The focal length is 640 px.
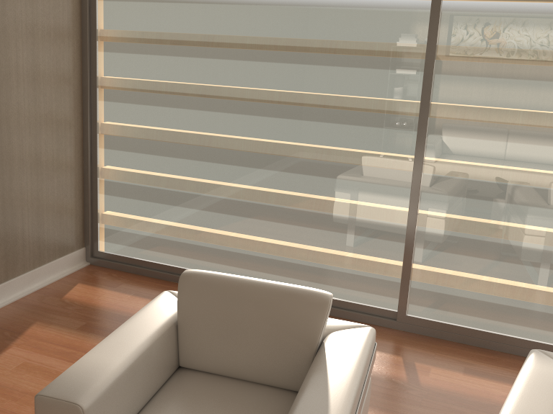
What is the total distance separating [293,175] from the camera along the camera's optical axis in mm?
3812

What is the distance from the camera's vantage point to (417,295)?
3684 millimetres

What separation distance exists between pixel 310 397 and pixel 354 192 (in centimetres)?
193

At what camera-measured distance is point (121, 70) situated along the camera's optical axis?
407 centimetres

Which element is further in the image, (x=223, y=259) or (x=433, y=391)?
(x=223, y=259)

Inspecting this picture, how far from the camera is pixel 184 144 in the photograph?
13.2 feet

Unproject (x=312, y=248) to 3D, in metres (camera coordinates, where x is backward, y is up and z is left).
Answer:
(-3.87, -0.25, -0.22)

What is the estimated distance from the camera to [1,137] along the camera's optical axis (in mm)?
3562

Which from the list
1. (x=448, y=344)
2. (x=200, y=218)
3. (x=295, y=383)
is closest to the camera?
(x=295, y=383)

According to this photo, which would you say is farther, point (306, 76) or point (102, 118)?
point (102, 118)

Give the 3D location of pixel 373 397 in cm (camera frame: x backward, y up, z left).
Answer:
(-304, -89, -45)

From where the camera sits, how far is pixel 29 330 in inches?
136

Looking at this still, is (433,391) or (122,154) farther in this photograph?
(122,154)

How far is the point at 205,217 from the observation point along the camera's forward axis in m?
4.09

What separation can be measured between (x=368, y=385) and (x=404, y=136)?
1.57m

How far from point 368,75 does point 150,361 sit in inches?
81.4

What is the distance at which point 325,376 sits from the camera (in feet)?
6.70

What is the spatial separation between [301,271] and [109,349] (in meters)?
1.95

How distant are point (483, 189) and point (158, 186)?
2000 mm

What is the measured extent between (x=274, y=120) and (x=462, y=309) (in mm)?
1509

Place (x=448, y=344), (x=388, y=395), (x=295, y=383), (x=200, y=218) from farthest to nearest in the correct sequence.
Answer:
(x=200, y=218) → (x=448, y=344) → (x=388, y=395) → (x=295, y=383)

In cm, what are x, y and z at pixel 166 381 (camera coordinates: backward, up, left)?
(-232, -63, 40)

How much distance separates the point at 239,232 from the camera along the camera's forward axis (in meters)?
4.03
